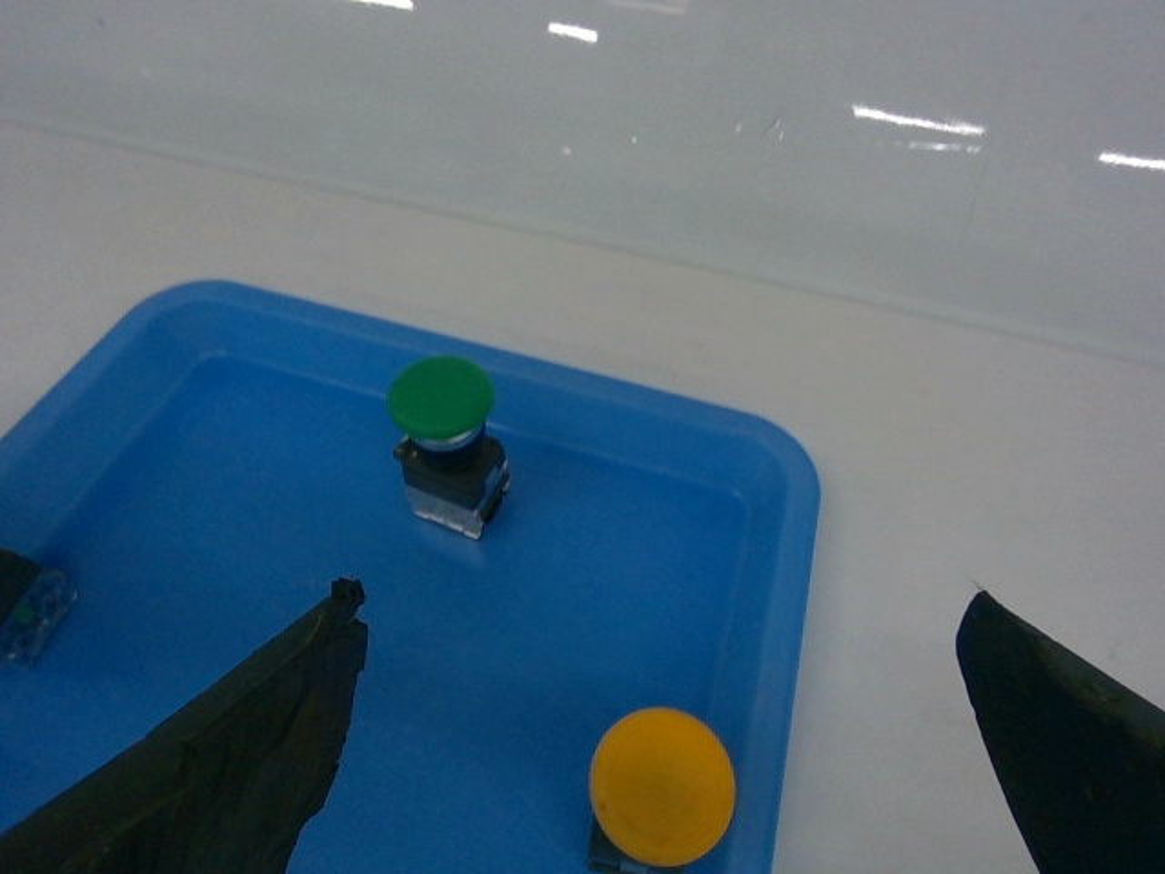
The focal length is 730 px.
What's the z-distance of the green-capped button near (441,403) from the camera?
About 27.1 cm.
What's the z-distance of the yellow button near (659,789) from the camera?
About 19.6 cm.
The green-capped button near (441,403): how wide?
About 4.0 cm.
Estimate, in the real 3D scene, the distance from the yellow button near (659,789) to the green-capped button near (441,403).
About 15.1 cm.
